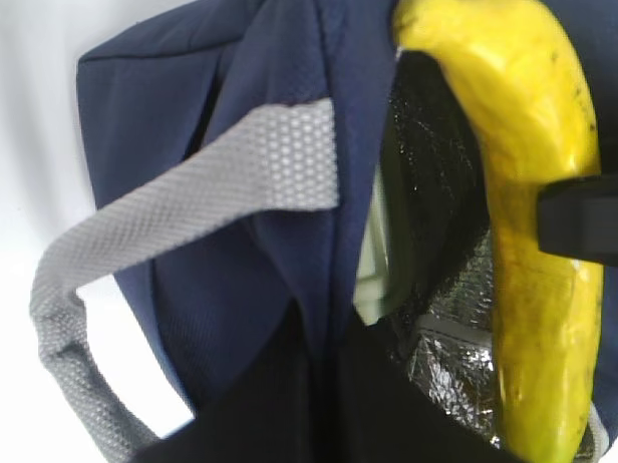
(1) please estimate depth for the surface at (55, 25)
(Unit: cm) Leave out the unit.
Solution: 19.1
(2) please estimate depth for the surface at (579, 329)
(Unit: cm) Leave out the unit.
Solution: 12.5
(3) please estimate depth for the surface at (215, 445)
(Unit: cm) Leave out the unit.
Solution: 6.1
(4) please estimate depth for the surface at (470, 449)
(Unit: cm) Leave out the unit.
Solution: 6.2
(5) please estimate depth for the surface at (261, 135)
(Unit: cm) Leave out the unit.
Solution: 8.8
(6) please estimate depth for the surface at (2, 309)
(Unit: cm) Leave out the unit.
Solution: 21.1
